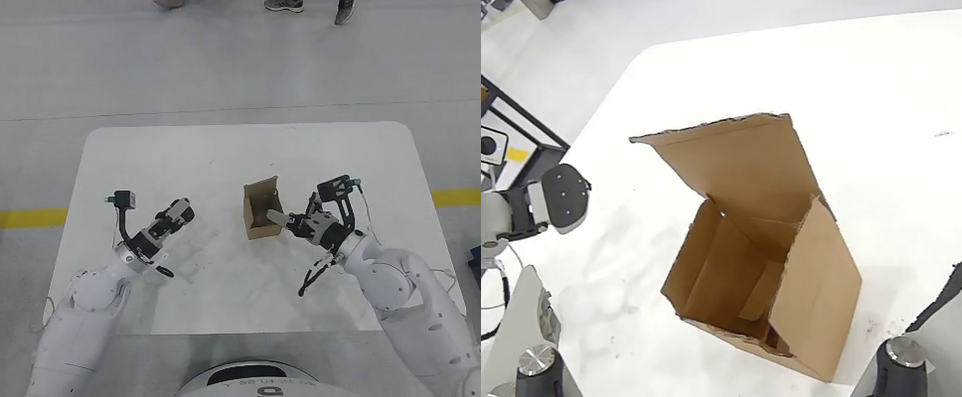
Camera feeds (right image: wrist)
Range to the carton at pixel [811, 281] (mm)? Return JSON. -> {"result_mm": 192}
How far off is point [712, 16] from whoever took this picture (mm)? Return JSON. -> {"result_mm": 2174}
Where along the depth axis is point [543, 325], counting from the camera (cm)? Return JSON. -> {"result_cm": 9.4}
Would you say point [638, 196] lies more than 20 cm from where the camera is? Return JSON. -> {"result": true}
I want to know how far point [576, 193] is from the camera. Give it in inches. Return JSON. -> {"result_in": 12.1}
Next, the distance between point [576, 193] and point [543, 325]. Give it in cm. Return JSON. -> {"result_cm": 23.0}
